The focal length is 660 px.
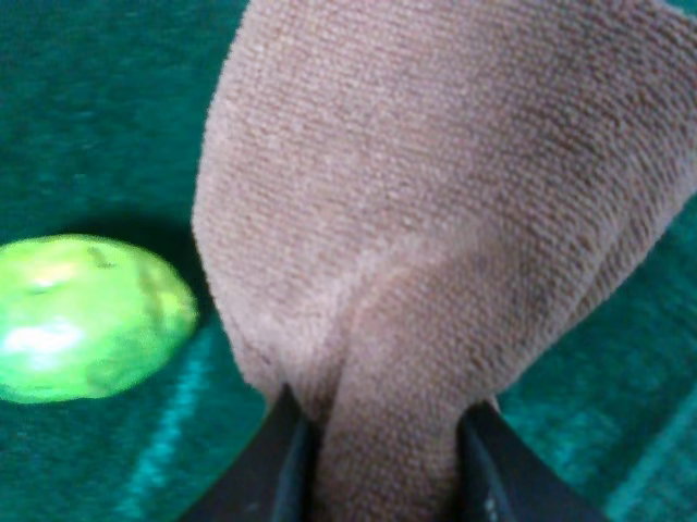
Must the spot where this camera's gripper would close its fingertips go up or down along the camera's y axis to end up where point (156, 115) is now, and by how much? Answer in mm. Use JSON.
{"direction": "up", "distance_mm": 95}

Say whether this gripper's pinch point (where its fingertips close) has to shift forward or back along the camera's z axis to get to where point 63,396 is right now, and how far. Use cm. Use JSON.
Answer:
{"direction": "forward", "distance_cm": 11.3}

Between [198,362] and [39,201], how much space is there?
9.6 cm

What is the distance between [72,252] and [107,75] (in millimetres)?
94

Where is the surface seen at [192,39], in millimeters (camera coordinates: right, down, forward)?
(-72, -100, 294)

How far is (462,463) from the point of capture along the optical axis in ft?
0.36

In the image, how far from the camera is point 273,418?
10.9 centimetres

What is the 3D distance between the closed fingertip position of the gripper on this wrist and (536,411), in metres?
0.21

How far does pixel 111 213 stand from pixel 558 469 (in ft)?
0.78

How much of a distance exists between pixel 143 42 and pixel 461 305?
0.803 feet

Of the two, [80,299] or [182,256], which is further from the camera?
[182,256]

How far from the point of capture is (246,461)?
0.313ft

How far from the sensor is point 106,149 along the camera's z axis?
28.7 cm

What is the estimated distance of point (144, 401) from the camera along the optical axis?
0.942ft

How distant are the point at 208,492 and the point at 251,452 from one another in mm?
11

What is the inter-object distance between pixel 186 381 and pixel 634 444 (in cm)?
21.6

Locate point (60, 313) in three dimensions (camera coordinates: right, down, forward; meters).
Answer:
(-0.098, 0.016, 0.223)

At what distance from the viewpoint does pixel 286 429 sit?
0.10m

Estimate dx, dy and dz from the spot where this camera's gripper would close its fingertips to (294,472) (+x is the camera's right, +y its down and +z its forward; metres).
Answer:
(-0.012, 0.001, -0.024)

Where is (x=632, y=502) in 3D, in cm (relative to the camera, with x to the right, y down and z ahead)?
(13.5, 11.6, 32.5)

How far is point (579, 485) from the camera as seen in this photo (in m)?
0.32

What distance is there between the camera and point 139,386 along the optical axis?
0.29 metres

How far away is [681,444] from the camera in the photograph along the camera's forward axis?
0.33 m

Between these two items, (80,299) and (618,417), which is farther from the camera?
(618,417)
